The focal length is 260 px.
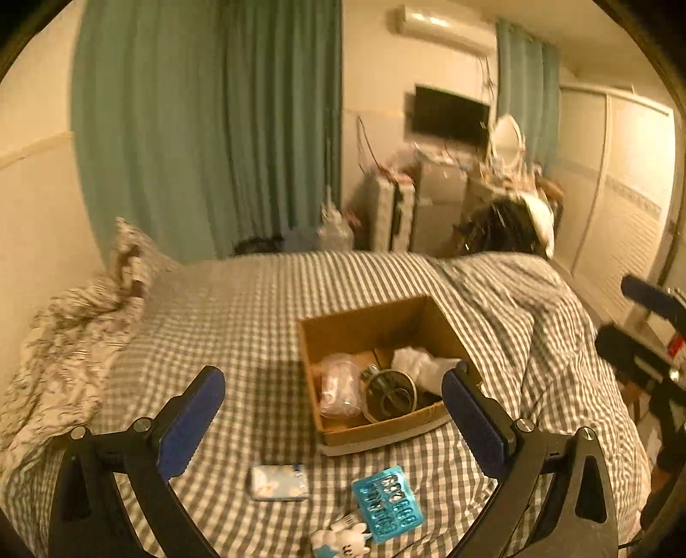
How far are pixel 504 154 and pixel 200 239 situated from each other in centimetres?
256.0

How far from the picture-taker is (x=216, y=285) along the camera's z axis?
61.9cm

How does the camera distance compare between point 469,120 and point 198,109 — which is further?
point 469,120

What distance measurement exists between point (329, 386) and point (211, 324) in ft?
0.978

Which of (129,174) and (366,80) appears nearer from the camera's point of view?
(129,174)

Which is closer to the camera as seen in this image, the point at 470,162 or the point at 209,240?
the point at 209,240

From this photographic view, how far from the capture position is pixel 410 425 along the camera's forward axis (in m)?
0.283

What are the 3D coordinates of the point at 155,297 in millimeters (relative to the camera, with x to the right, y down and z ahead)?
(-464, 8, 578)

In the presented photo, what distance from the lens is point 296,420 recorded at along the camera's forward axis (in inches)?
14.62

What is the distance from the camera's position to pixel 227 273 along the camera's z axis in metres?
0.660

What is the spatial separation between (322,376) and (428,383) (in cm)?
15.7

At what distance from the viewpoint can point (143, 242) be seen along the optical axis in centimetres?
51.8

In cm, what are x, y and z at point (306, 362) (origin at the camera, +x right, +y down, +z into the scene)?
(-3.5, 9.0, 33.7)

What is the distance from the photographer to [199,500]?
0.213 meters

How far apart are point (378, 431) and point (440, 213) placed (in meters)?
1.908

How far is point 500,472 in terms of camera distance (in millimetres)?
56

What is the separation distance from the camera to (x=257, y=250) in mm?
2133

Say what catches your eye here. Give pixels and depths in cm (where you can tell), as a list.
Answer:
- bed (236, 321): 52.0 cm
- dark TV (449, 114): 165.2 cm
- checked pillow (136, 257): 46.4 cm
- small pale blue pack (278, 483): 27.5 cm
- white glove (418, 362): 37.4 cm
- crumpled blanket (64, 343)
